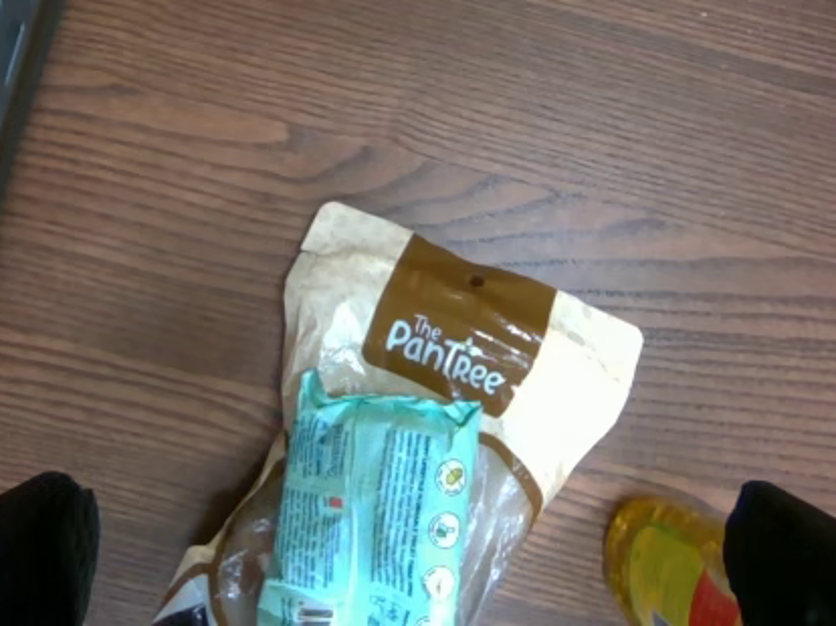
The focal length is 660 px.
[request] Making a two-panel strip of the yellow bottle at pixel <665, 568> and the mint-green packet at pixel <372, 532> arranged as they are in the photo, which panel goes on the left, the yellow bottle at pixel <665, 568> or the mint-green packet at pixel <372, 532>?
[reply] The mint-green packet
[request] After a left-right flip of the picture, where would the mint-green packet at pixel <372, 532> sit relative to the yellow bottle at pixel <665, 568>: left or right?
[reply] Right
